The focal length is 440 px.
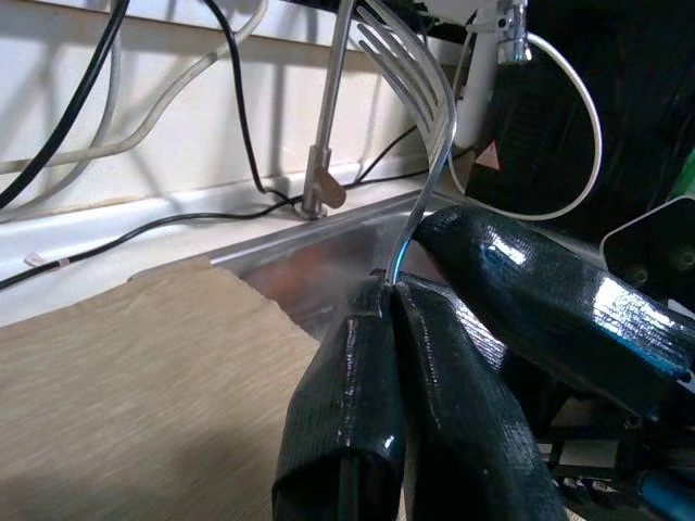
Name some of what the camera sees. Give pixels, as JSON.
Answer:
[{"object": "shiny silver metal fork", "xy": [438, 117]}]

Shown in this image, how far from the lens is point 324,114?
1.738 ft

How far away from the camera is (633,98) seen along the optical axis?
1.969ft

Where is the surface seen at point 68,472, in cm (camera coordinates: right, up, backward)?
(-14.8, -11.1, -22.8)

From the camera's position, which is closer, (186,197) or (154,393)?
(154,393)

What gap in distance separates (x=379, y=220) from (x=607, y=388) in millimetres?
557

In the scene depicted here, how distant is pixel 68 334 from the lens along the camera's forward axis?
0.31 meters

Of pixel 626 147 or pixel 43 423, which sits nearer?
pixel 43 423

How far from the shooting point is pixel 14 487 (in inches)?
8.55

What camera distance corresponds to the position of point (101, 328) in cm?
32.2

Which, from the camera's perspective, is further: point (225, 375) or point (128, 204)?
point (128, 204)

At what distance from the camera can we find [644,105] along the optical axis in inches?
23.42

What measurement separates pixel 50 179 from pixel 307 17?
31.1 cm

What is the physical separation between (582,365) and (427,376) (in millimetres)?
41

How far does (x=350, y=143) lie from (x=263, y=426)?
509 mm

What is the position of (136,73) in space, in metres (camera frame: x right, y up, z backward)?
(-0.193, 0.166, -0.389)

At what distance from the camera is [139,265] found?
1.348 ft

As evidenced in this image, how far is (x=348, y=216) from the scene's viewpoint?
1.993 feet
